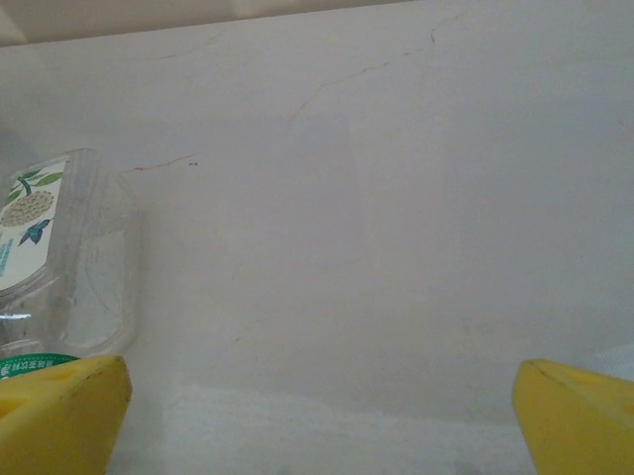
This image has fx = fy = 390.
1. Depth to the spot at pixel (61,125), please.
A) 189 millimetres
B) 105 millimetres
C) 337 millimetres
C
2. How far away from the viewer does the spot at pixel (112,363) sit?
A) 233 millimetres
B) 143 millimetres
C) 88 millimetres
C
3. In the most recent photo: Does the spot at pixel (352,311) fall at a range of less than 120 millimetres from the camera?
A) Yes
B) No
B
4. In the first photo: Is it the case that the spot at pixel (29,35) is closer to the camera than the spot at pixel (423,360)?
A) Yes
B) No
B
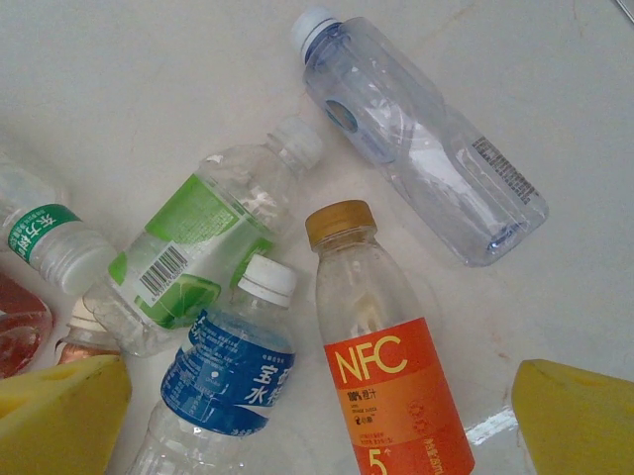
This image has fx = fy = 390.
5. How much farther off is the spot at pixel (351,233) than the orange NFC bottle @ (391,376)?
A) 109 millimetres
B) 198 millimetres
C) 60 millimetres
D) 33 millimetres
D
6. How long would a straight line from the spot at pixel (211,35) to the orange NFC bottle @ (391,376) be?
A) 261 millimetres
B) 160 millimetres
A
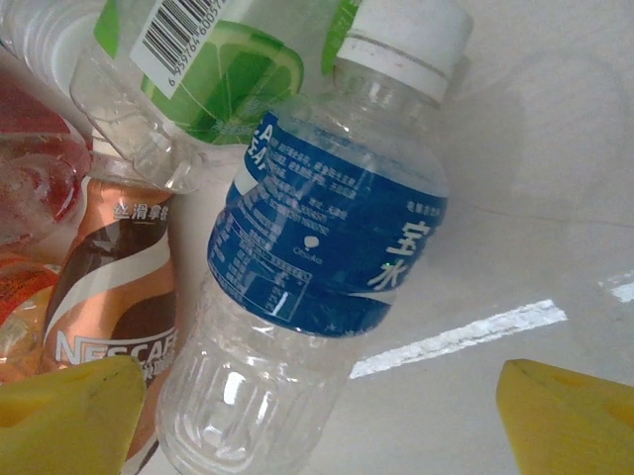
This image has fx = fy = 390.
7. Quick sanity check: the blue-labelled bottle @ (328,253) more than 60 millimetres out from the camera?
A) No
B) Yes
B
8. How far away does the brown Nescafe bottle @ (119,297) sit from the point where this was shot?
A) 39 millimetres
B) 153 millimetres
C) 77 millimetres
B
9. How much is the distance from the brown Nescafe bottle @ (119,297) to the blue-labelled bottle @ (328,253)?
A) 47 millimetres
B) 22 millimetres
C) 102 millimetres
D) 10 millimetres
C
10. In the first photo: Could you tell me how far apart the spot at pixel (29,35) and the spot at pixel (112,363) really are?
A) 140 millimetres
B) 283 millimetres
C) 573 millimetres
C
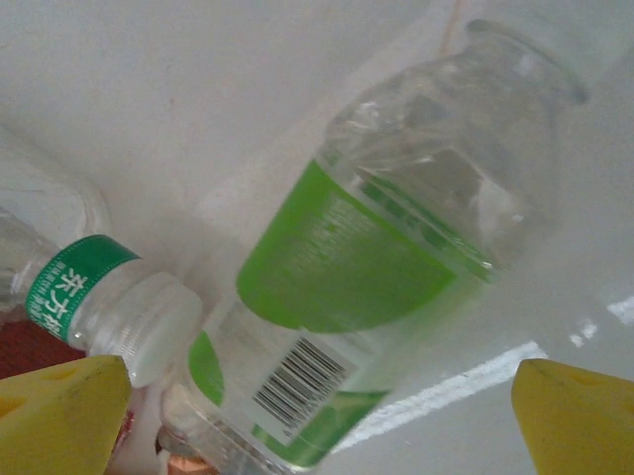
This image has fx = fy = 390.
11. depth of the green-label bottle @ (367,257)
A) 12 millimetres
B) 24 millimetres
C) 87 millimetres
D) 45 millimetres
C
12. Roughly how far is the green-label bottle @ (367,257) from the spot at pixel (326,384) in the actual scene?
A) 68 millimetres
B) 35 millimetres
B
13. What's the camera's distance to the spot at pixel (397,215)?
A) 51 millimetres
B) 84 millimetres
B
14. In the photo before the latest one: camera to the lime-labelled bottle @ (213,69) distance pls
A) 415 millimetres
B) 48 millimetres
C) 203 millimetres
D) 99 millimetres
D
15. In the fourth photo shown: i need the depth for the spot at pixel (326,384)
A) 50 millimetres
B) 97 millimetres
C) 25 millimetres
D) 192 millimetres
B
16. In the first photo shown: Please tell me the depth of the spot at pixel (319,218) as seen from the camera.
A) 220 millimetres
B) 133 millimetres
A
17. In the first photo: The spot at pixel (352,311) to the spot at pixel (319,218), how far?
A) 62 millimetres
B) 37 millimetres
A
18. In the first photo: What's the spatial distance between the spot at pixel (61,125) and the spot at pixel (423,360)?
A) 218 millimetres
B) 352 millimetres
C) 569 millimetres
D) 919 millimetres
B
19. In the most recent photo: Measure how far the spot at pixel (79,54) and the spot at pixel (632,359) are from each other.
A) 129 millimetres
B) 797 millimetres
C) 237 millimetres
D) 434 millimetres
C
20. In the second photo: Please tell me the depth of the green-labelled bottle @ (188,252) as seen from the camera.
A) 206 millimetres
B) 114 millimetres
A
